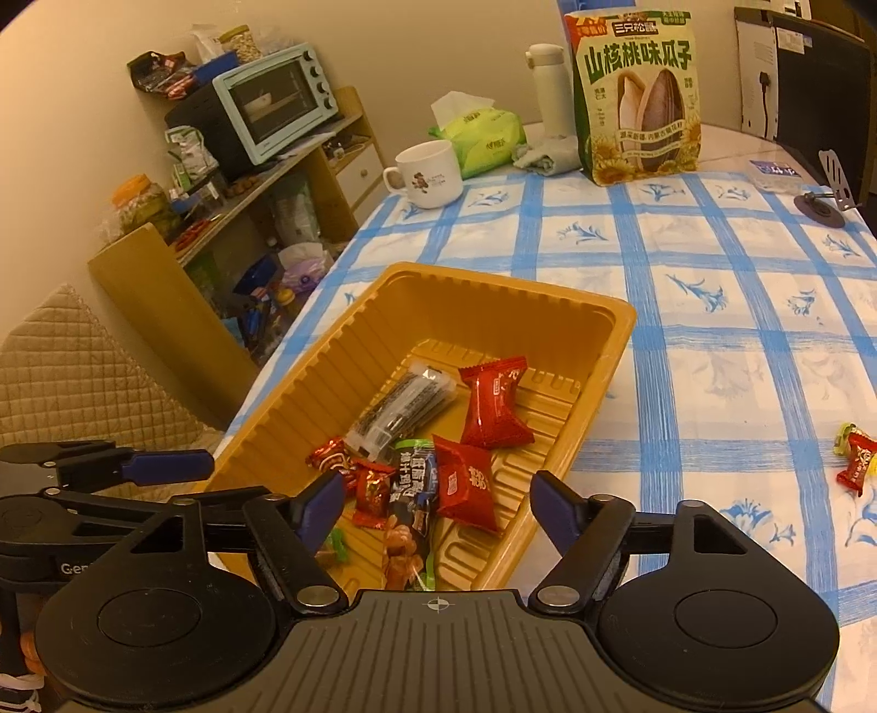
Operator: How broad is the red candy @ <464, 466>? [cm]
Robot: 3.2 cm
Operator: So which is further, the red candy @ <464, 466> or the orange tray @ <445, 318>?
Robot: The orange tray
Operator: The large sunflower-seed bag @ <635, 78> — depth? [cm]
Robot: 36.3 cm
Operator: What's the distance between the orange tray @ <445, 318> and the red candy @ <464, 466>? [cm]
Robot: 14.8 cm
